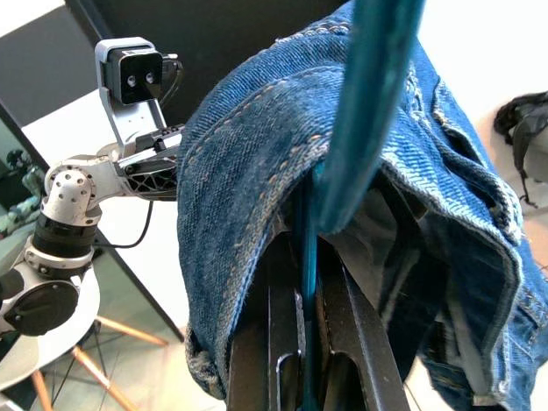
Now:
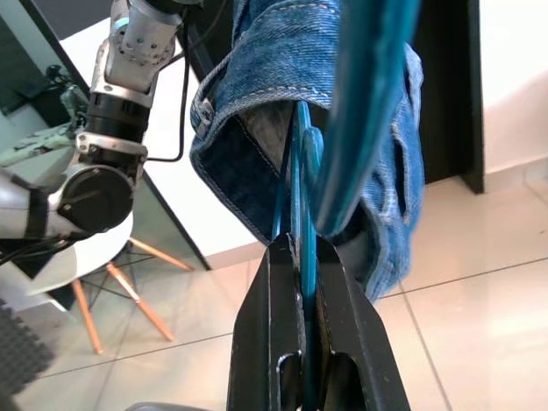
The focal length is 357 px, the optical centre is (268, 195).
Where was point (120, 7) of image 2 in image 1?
moved
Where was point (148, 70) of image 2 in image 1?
moved
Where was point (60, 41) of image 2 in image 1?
[22, 128]
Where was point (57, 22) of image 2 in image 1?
[18, 110]
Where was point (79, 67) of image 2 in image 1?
[40, 150]
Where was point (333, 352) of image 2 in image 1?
on the gripper
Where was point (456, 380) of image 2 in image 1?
out of view
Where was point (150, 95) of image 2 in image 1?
moved
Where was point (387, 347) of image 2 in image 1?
on the gripper
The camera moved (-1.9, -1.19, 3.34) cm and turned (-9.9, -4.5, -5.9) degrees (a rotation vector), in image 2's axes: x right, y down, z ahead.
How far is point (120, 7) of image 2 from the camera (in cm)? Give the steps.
Match in image 1: it moved, so can't triangulate
Depth ≈ 31.1 cm
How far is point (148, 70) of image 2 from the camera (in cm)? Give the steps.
Match in image 1: it moved, so can't triangulate
Depth ≈ 33.9 cm
